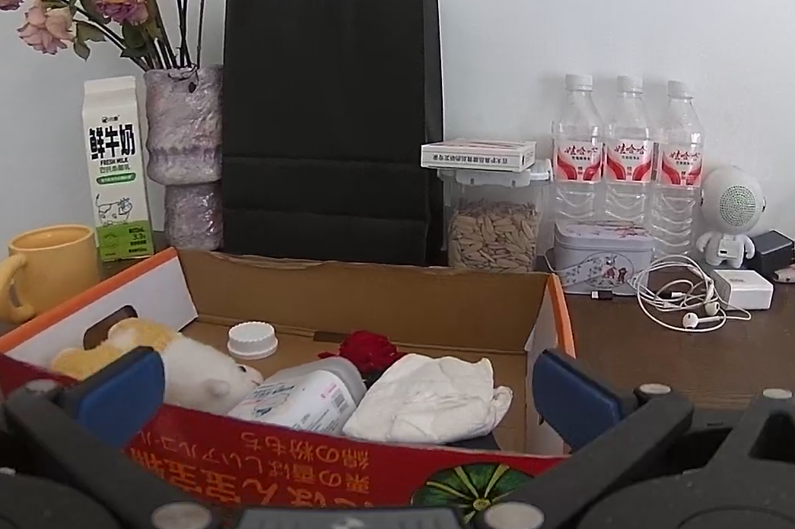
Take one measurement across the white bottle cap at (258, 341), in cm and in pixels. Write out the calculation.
Real span ≈ 4.1 cm
Opposite edges: (227, 341), (278, 341)
Span in the image = 278 − 227 = 51 px
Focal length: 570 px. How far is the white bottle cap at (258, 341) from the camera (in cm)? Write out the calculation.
Depth = focal length × real span ÷ span in the image = 570 × 4.1 ÷ 51 = 45.8 cm
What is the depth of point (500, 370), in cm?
40.9
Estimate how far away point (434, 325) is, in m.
0.443
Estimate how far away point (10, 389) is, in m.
0.288
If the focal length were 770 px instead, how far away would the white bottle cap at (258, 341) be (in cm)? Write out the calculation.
Depth = focal length × real span ÷ span in the image = 770 × 4.1 ÷ 51 = 61.9 cm
